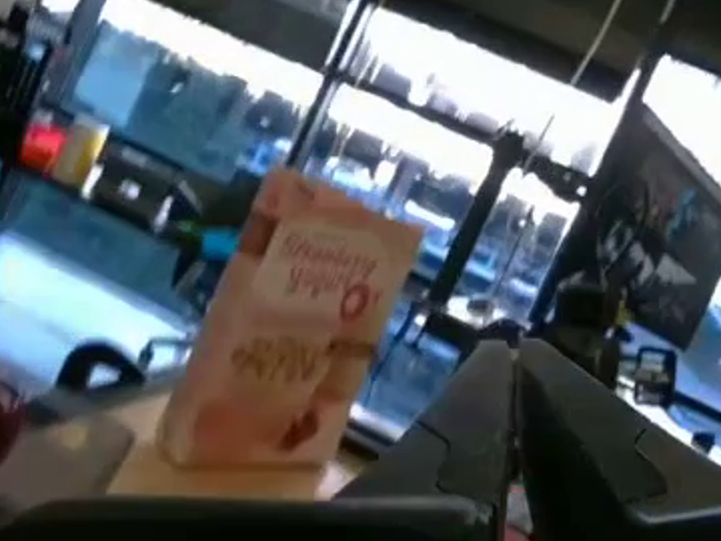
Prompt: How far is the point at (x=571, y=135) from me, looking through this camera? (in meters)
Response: Approximately 3.34 m

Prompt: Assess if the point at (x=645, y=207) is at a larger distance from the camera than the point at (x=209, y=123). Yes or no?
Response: No

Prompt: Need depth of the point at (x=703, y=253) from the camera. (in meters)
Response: Approximately 1.37 m

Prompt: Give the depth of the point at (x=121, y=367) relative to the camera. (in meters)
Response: Approximately 0.69 m

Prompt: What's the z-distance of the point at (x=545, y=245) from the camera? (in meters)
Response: Approximately 3.37 m

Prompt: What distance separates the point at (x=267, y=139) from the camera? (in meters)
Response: Approximately 3.82 m

